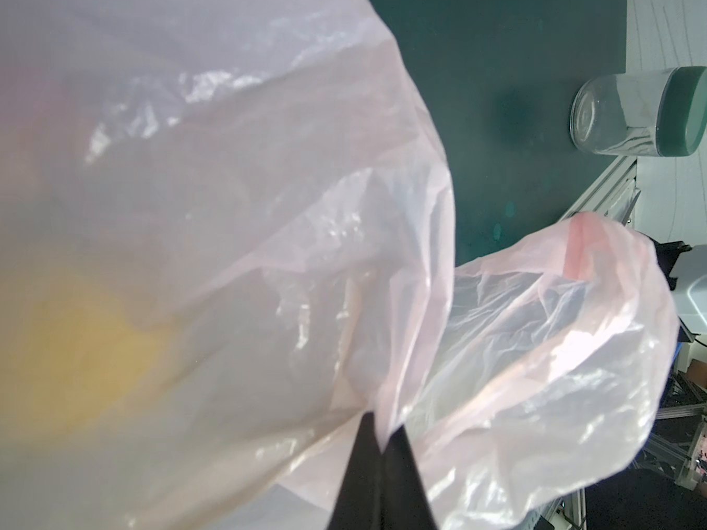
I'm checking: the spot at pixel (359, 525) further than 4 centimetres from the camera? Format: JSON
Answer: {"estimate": true}
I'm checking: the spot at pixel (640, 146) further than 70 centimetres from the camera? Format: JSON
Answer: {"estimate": false}
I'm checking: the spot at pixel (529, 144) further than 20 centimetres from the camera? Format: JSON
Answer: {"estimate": true}
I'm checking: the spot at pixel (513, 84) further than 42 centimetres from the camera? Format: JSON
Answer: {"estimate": false}
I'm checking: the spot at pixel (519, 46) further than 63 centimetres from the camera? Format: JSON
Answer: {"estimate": false}
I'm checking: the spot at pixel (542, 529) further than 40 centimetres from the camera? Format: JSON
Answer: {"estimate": true}
